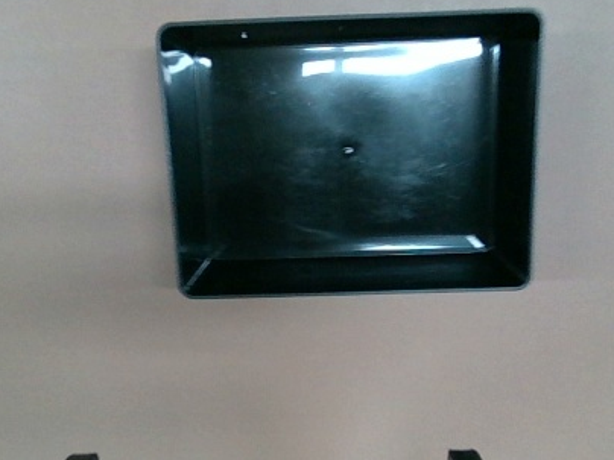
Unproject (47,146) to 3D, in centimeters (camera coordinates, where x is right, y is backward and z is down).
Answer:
(-27.2, -62.2, -8.8)

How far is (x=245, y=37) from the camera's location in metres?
0.544

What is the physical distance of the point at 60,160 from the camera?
62.4 centimetres

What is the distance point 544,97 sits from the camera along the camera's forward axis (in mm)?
586

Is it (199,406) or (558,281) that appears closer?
(558,281)

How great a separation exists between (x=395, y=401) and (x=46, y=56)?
1.724 feet

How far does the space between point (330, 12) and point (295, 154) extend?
142 millimetres

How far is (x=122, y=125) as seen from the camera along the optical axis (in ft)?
2.012

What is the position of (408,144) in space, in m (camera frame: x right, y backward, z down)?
(0.103, -0.602, -0.087)

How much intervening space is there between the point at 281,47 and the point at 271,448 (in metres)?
0.450

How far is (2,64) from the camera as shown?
0.605 meters

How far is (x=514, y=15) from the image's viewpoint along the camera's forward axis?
503 millimetres

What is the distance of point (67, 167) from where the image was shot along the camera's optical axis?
24.63 inches

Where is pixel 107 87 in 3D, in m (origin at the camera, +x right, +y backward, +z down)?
(-0.204, -0.606, -0.146)

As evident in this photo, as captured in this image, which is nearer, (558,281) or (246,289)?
(246,289)

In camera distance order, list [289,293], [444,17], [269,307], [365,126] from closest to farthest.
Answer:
[444,17] < [289,293] < [365,126] < [269,307]

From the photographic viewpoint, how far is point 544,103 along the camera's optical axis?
0.587 meters

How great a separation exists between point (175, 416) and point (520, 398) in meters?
0.398

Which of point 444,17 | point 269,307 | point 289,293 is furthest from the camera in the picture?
point 269,307

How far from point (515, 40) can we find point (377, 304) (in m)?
0.298

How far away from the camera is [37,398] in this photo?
0.688 meters

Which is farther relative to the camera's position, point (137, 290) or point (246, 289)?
point (137, 290)

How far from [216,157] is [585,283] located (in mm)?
415
